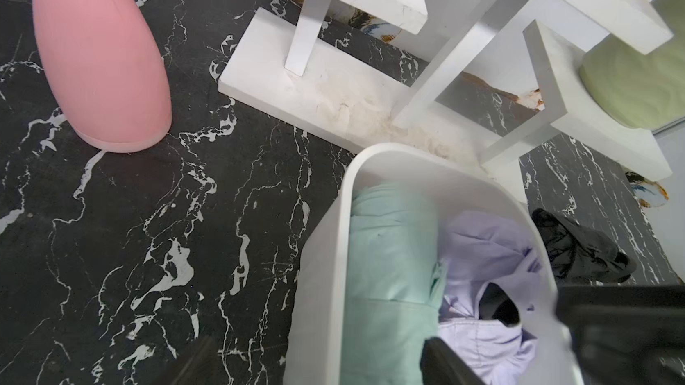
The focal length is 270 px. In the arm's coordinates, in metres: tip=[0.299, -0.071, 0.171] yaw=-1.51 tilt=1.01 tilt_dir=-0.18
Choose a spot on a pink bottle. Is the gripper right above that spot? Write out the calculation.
Pink bottle: pixel (103, 66)
Spot straight below the gripper: (251, 353)
Offset right in the picture ~ -0.128 m
Offset up in the picture ~ 0.154 m
Picture right, in the arm's axes = (cos(yaw), sin(yaw)) = (cos(-1.51), sin(-1.51)) = (0.061, -0.998)
Picture up, in the arm's axes = (-sin(yaw), cos(yaw)) = (0.998, 0.061)
Move = offset right * picture right + offset up * picture up = -0.128 * (0.061, -0.998) + 0.154 * (0.998, 0.061) = (0.146, 0.137) m
New position = tip + move = (0.299, -0.071) + (0.146, 0.137) = (0.445, 0.066) m
Length of the move = sqrt(0.146**2 + 0.137**2) = 0.200 m
Lined up (within 0.02 m)? 0.200 >= 0.02, so no
